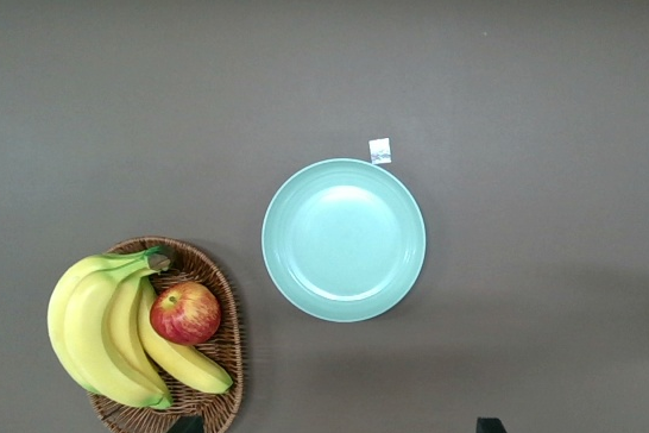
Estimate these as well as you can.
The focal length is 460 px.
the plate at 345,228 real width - 20.0 centimetres
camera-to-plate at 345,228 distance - 57.2 centimetres
